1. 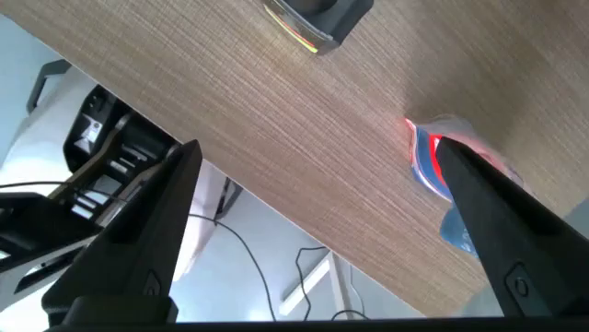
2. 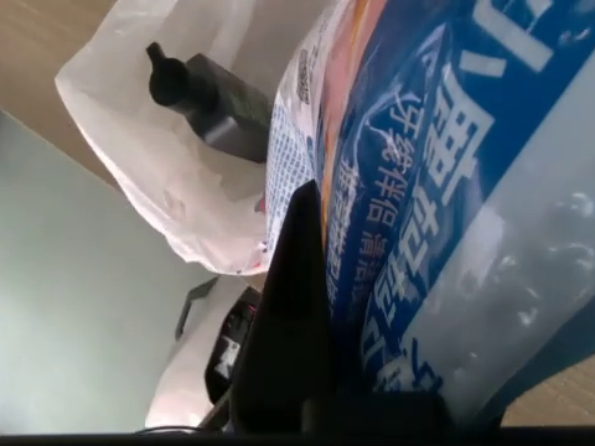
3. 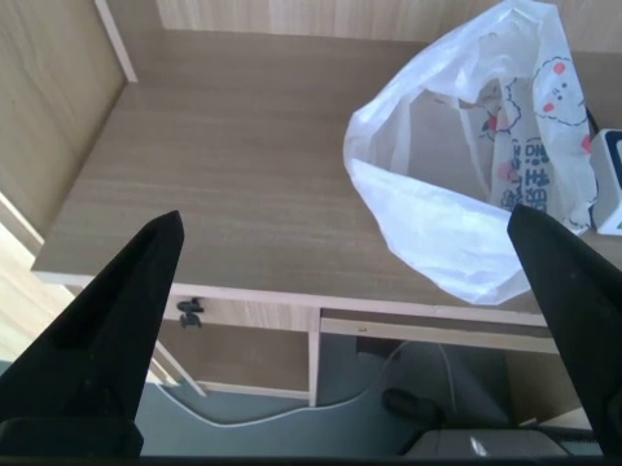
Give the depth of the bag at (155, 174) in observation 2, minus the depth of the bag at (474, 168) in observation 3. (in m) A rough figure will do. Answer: -0.2 m
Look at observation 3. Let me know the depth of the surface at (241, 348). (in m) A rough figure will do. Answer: about 1.0 m
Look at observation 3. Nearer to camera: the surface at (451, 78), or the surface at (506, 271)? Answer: the surface at (506, 271)
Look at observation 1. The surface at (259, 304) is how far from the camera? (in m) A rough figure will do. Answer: about 1.3 m
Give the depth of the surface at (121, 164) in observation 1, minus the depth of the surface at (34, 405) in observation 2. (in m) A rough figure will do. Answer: -0.6 m
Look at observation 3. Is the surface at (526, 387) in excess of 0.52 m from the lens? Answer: yes
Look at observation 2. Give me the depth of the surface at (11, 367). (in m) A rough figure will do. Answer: about 1.4 m
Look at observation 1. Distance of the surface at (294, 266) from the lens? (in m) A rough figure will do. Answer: about 1.2 m
